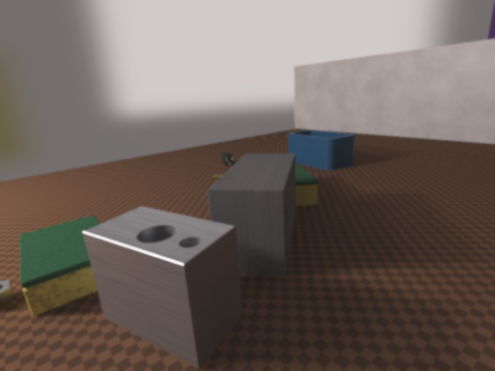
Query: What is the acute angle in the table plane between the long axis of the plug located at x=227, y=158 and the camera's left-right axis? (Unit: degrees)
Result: 75
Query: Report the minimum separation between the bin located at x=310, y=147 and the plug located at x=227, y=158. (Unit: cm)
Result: 13.0
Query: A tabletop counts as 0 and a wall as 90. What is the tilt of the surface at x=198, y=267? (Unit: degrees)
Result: 90
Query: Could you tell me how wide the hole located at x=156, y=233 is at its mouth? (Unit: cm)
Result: 2.6
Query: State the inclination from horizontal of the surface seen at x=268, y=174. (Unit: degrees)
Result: 0
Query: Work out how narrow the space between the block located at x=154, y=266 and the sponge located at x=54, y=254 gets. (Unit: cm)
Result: 2.6
